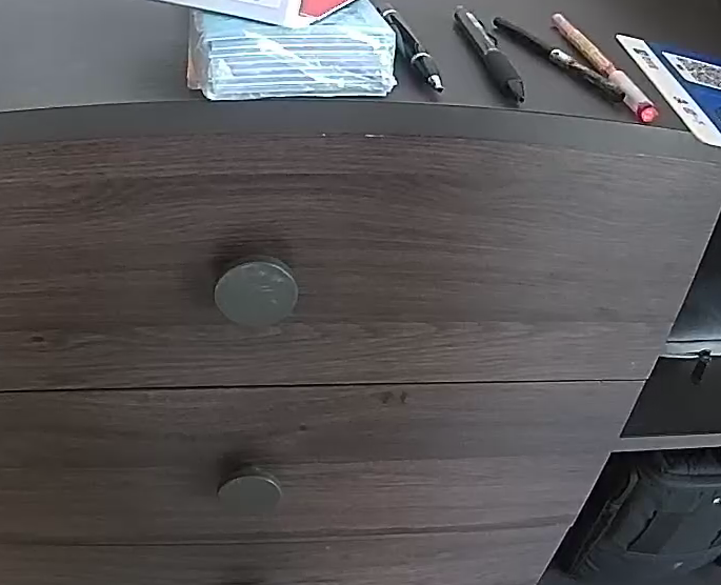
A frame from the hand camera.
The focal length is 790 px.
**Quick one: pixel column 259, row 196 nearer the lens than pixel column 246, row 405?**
Yes

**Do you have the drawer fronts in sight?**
Yes

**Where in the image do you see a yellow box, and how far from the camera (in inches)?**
I don't see the yellow box anywhere in the frame.

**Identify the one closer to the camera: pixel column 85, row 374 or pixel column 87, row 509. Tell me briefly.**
Pixel column 85, row 374, I think.

